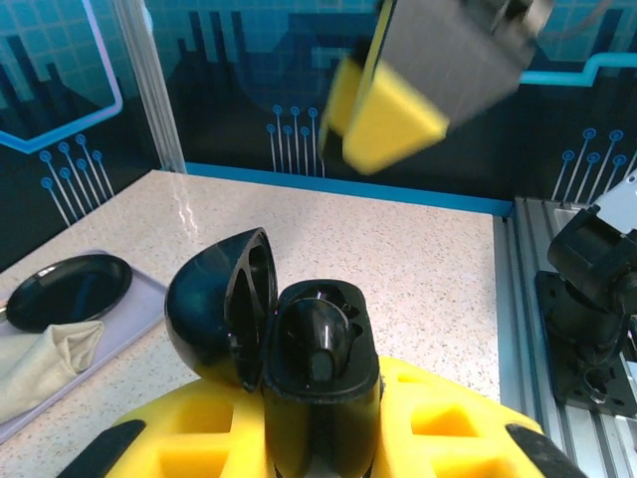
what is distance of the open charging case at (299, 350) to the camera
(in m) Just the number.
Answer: 0.062
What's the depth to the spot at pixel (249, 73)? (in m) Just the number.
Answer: 0.728
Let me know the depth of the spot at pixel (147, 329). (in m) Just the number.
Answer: 0.471
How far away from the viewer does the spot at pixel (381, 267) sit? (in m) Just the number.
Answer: 0.556
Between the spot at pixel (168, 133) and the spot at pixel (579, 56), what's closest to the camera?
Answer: spot at pixel (579, 56)
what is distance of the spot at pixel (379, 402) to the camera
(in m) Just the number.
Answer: 0.063
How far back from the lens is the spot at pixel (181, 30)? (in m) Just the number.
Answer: 0.721
